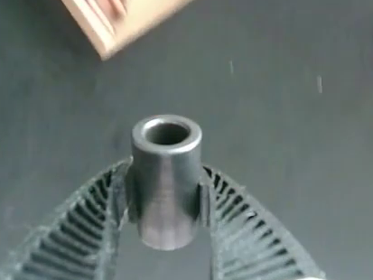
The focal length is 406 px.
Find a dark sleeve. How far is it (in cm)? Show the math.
Location: (165, 201)
Edge pixels: (163, 249), (168, 116)
Span in the image = √((168 − 163)² + (249 − 116)²) = 133 px
True span ≈ 4.2 cm
Distance = focal length × true span / span in the image = 406 × 4.2 / 133 = 12.8 cm
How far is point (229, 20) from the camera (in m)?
0.349
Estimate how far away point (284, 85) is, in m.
0.364
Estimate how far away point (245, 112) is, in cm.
35.0
